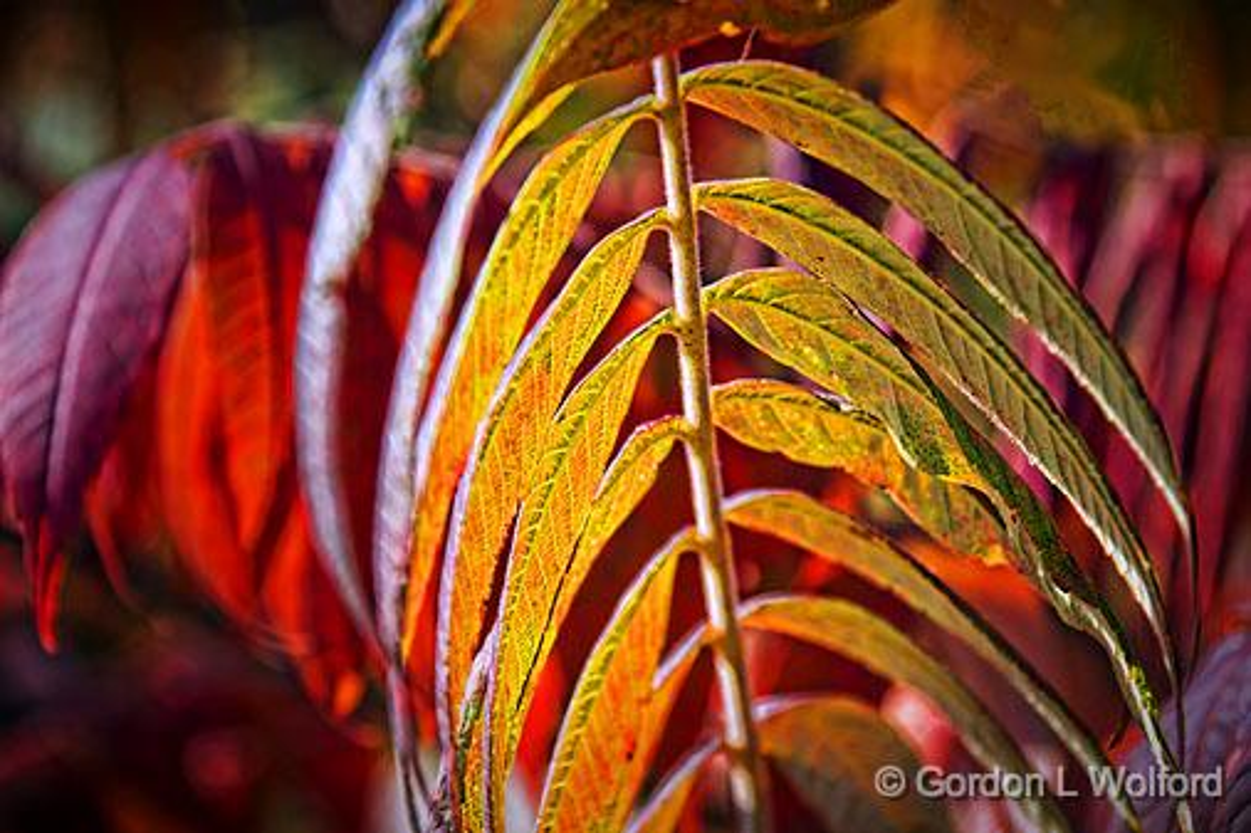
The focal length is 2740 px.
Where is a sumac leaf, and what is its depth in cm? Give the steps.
Pixel: (520, 448)
Opposite edges: (441, 735), (644, 216)
Apparent span = sqrt((644 - 441)^2 + (735 - 216)^2) = 557 px
True span: about 9.0 cm
Distance from the camera = focal length * true span / apparent span = 2740 * 9.0 / 557 = 44.3 cm
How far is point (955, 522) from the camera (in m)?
0.493
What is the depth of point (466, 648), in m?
0.446
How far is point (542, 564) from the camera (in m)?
0.445
